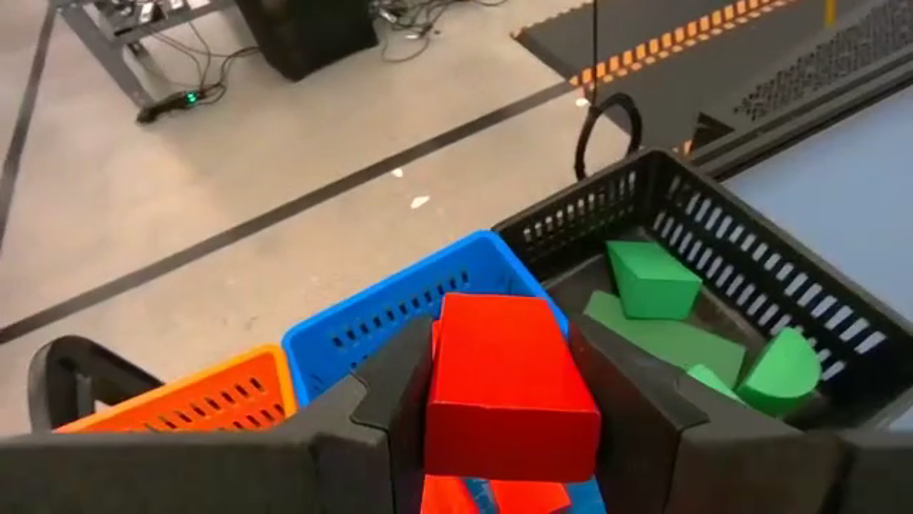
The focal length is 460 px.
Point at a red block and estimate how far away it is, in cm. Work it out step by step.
Position in the image: (508, 374)
Endpoints: (432, 383), (590, 393)
Size in the image = √((590 − 432)² + (393 − 383)²) = 158 px
Real size ≈ 2.9 cm
Distance from the camera = focal length × real size ÷ size in the image = 460 × 2.9 ÷ 158 = 8.4 cm
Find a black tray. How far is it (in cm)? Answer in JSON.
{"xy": [715, 234], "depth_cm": 24.0}
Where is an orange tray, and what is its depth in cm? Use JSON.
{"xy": [214, 403], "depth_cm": 20.9}
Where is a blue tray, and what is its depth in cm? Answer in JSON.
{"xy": [407, 303], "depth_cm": 22.6}
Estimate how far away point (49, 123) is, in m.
2.21
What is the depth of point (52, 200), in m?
1.82
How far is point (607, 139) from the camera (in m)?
1.47
